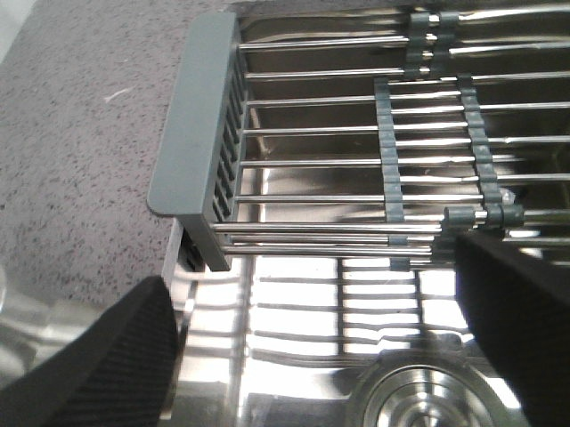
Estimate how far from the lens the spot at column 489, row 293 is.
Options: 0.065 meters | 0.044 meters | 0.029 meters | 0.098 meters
0.098 meters
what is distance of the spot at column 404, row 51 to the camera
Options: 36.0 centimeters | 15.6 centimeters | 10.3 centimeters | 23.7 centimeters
36.0 centimeters
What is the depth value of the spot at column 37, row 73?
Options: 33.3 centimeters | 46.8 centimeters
33.3 centimeters
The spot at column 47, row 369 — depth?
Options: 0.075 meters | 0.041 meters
0.075 meters
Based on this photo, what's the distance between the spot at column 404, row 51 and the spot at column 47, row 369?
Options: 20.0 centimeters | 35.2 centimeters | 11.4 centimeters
35.2 centimeters
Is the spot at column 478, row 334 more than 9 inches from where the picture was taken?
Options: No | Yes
No
